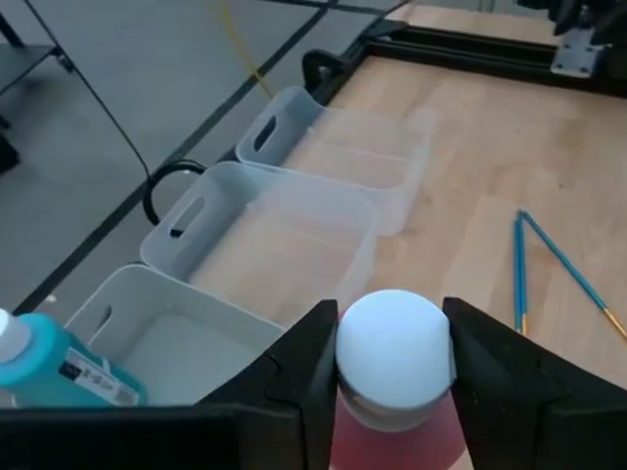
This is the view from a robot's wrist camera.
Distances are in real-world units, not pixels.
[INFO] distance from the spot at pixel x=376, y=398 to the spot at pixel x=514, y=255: 0.391 m
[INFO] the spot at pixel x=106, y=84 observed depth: 2.536 m
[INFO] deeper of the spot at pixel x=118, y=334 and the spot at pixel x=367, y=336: The spot at pixel x=118, y=334
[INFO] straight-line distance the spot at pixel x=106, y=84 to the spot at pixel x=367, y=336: 2.869 m
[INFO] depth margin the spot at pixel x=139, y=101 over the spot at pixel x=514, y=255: 1.944 m
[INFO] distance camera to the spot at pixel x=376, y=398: 0.081 m
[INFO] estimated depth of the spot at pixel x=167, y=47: 2.697 m
